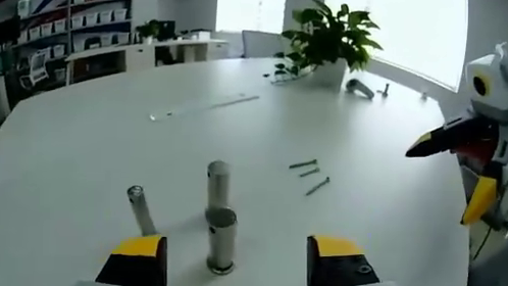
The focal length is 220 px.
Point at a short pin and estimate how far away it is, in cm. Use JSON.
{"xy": [220, 238], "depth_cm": 13.8}
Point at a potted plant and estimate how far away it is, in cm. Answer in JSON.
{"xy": [332, 43], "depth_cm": 69.7}
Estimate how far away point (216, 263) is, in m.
0.158
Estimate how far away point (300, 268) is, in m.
0.166
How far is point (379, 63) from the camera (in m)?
1.834
